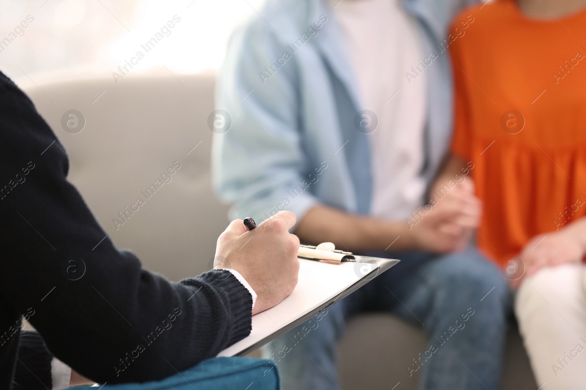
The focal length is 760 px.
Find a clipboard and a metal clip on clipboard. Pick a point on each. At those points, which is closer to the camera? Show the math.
Clipboard: pixel (312, 293), depth ≈ 90.2 cm
Metal clip on clipboard: pixel (325, 254), depth ≈ 99.3 cm
Compare the depths: 90.2 < 99.3
Closer: clipboard
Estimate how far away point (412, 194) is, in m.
1.430
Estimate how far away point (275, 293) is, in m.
0.903
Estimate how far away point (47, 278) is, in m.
0.771
